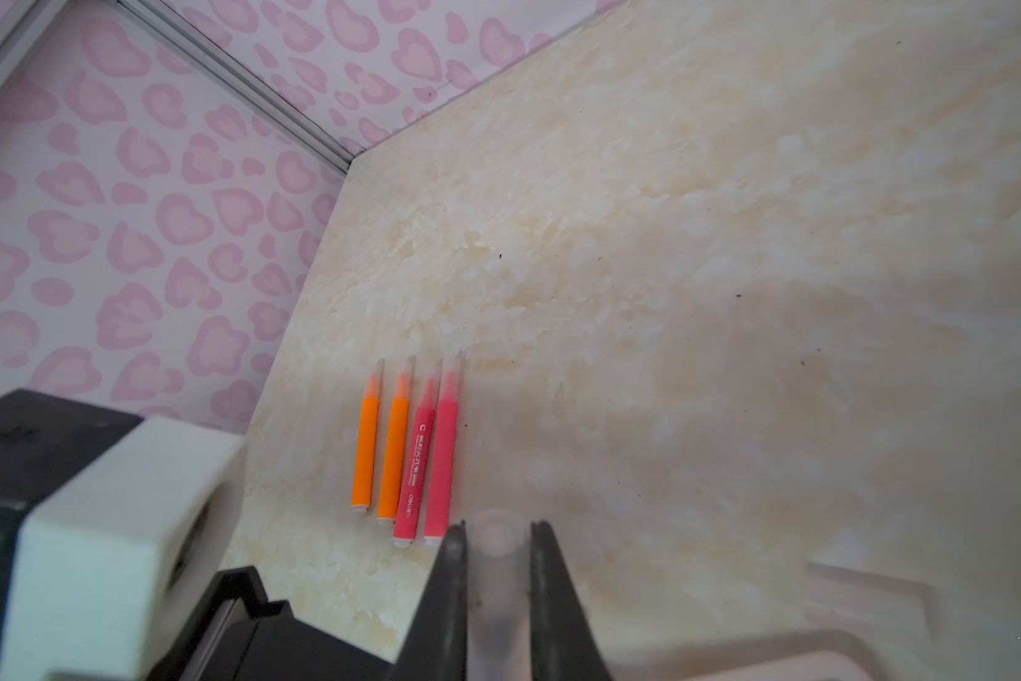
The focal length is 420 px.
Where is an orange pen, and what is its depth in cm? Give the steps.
Position in the image: (369, 419)
Endpoints: (360, 511), (373, 369)
Apparent size = √((373 - 360)² + (511 - 369)²) = 143 px
True size ≈ 12.8 cm
Distance = focal length × true size / apparent size = 420 × 12.8 / 143 = 37.6 cm
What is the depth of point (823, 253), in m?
0.215
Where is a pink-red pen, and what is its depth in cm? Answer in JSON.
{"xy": [426, 411], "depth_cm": 35.0}
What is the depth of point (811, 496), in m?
0.182
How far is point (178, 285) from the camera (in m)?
0.619
